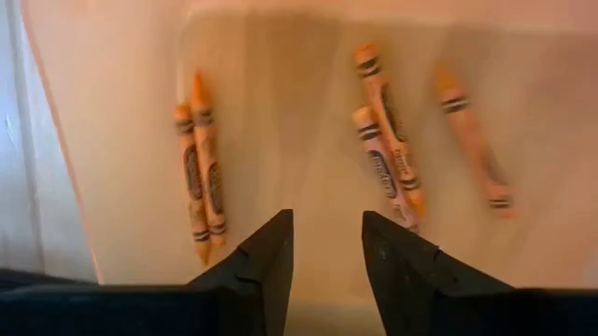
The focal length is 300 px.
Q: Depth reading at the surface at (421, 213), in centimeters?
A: 16.3 cm
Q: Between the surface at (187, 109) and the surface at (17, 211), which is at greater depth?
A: The surface at (17, 211)
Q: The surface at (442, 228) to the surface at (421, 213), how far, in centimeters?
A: 1.9 cm
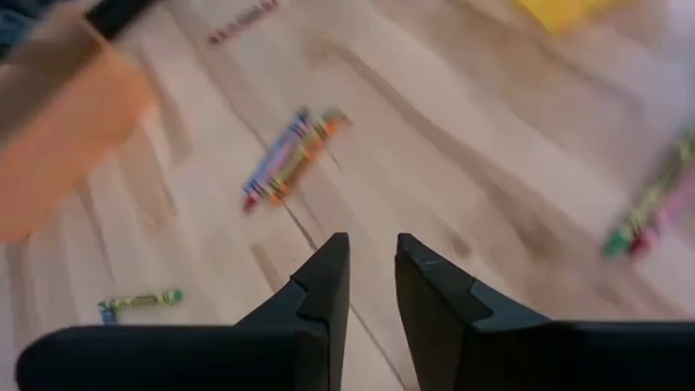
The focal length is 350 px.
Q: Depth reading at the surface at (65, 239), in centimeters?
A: 37.0 cm
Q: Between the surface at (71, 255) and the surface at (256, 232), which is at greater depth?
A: The surface at (71, 255)
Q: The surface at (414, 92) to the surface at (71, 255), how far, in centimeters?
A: 37.4 cm
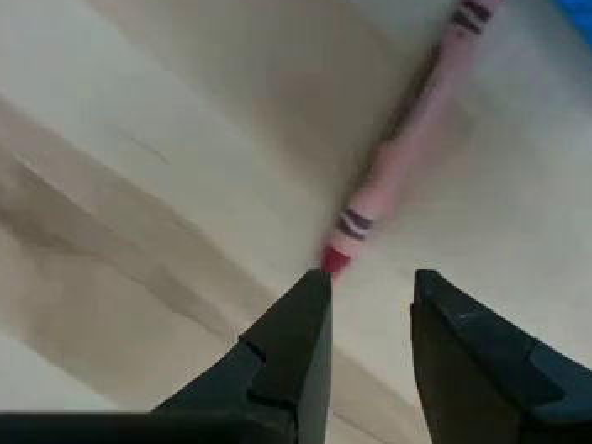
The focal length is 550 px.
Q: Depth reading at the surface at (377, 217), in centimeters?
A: 15.2 cm
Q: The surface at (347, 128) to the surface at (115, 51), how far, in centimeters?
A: 6.3 cm
